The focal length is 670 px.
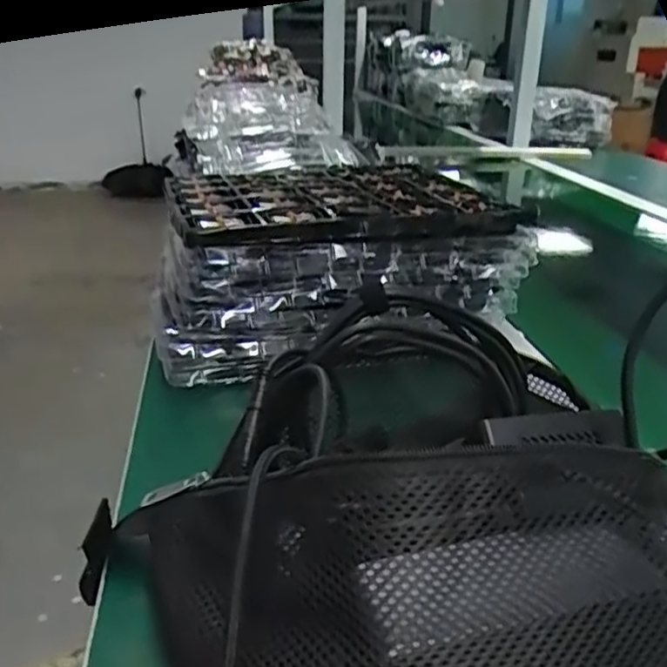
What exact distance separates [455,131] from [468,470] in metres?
1.772

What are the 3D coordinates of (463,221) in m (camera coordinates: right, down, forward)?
(0.101, -0.087, 0.522)

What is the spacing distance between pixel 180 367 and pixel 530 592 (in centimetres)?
31.8

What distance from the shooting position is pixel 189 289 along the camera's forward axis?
49.7 centimetres

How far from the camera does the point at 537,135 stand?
5.409 feet

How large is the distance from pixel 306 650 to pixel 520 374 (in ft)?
0.740

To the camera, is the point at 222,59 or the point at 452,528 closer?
the point at 452,528

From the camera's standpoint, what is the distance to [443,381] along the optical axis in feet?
1.848

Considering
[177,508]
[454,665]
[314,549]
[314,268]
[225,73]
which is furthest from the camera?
[225,73]

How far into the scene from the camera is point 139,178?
2.415 meters

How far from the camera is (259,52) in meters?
1.790

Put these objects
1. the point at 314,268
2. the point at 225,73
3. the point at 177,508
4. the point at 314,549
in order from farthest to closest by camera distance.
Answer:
the point at 225,73 → the point at 314,268 → the point at 177,508 → the point at 314,549

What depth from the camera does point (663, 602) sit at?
0.875ft

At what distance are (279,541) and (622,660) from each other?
141 millimetres

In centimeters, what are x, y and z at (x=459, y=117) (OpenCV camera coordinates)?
(35.9, -61.8, 191.6)

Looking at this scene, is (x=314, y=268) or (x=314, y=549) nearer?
(x=314, y=549)

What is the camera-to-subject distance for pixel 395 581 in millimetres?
249

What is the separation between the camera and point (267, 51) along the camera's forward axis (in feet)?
6.025

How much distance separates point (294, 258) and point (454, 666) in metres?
0.311

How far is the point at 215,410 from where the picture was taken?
1.724 feet

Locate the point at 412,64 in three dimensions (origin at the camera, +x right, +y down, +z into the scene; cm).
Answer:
(27.9, -95.0, 237.3)

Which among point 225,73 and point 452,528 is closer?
point 452,528
